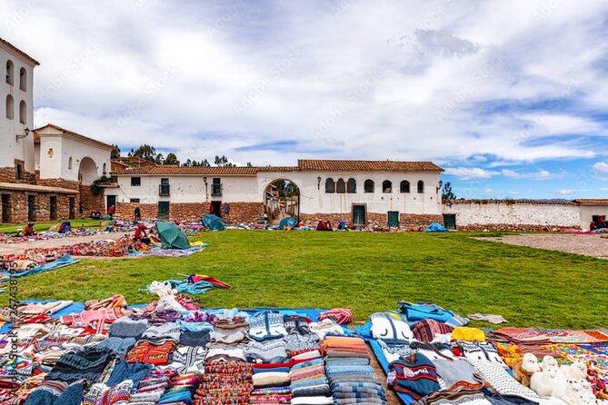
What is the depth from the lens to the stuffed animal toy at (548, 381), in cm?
335.0
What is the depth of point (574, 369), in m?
3.412
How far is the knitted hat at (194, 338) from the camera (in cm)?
441.4
